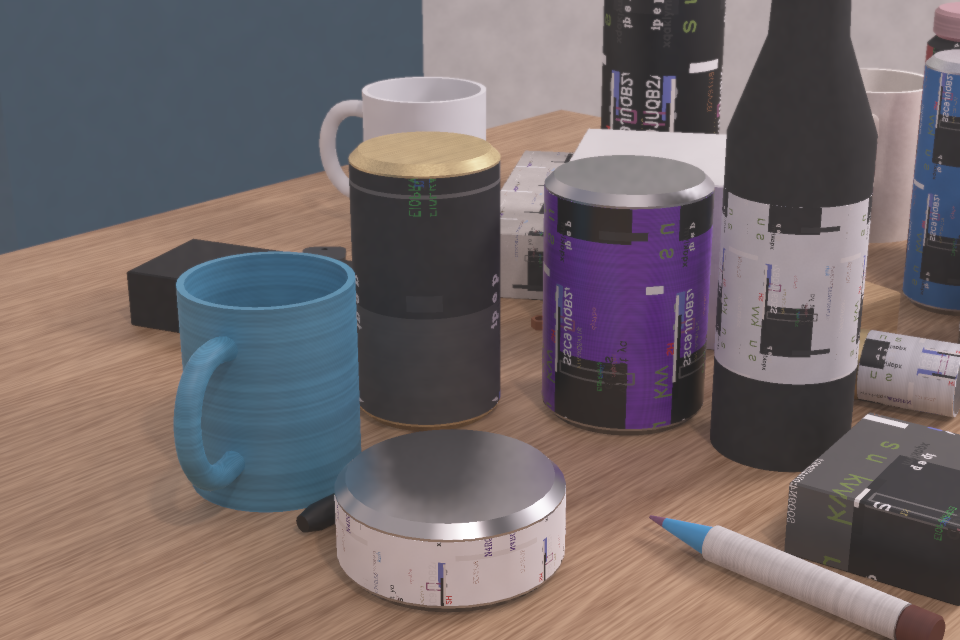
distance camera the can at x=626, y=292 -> 63.8cm.
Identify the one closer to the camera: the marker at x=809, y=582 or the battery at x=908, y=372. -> The marker.
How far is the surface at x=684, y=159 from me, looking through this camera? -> 77.5cm.
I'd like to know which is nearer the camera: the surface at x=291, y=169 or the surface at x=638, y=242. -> The surface at x=638, y=242.
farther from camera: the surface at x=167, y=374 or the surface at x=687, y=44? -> The surface at x=687, y=44.
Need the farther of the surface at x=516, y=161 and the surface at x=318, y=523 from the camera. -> The surface at x=516, y=161.
